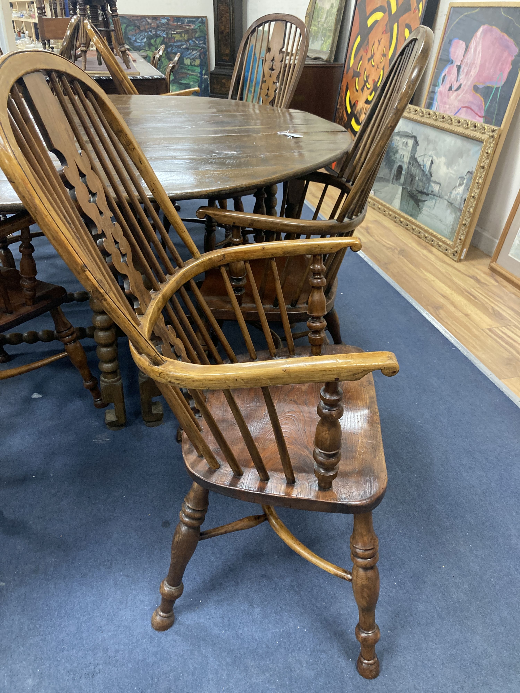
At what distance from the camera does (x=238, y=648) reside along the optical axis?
3.40ft

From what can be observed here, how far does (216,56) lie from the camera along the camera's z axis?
17.8ft

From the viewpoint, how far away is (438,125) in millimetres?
2674

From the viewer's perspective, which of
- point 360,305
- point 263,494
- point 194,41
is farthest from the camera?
point 194,41

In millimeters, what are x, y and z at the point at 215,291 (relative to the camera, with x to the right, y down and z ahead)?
(-135, -166, 1434)

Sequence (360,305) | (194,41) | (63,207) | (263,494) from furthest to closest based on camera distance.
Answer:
(194,41) > (360,305) > (263,494) > (63,207)

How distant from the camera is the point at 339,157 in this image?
1521mm

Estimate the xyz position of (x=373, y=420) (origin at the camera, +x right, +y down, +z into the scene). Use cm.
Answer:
(24, 16, 101)

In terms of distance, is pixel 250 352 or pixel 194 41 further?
pixel 194 41

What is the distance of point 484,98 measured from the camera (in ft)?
7.91

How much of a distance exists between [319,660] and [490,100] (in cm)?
256

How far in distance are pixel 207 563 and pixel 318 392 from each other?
1.72 feet

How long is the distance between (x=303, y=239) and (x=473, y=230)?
1.92 metres

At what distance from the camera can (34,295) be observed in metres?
1.35

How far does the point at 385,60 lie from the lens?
3057 millimetres

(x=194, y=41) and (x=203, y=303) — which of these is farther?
(x=194, y=41)

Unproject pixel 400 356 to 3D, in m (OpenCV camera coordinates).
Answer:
(0.56, 0.04, 1.91)

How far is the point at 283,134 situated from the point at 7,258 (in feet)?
3.77

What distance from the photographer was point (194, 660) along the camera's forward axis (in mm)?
1018

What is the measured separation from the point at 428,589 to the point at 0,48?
5845mm

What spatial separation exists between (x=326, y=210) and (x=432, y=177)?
0.72 meters

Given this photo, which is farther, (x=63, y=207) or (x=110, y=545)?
(x=110, y=545)

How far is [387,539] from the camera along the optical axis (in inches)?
49.5
